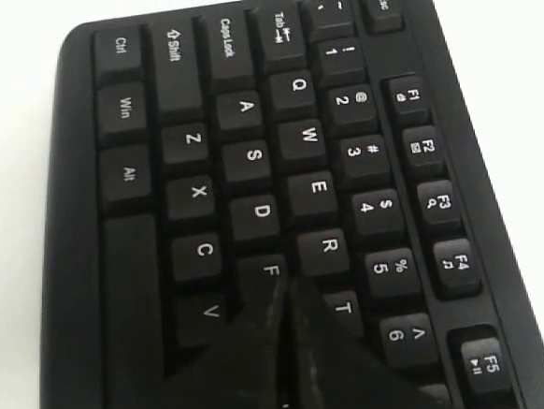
Vertically, in the tool's frame, how far is it from the tool tip's line to the keyboard near (283, 138)? -> 4.1 cm up
How far is the keyboard near (283, 138) beyond where the jaws currently end, along the gripper axis? -> 5.0 cm
